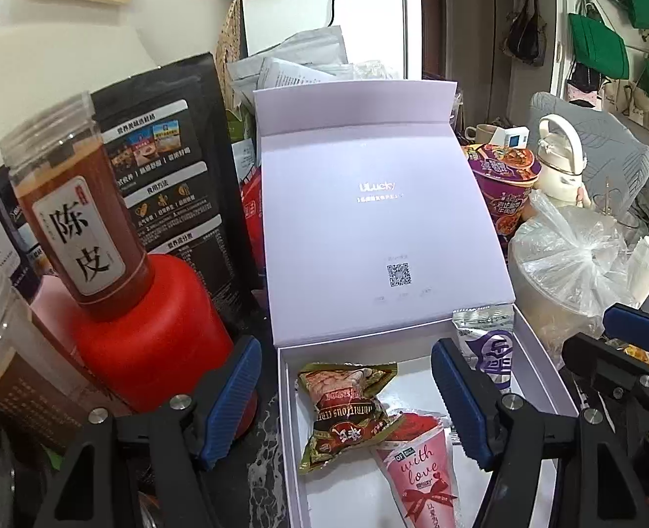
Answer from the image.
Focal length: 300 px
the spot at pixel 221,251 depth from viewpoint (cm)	26.2
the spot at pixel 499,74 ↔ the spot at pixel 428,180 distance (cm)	285.9
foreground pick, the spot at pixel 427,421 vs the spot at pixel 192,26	spot at pixel 427,421
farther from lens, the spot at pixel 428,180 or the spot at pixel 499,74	spot at pixel 499,74
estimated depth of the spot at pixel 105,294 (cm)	13.3
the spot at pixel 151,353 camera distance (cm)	14.1
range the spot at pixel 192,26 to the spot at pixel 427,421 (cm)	84.8
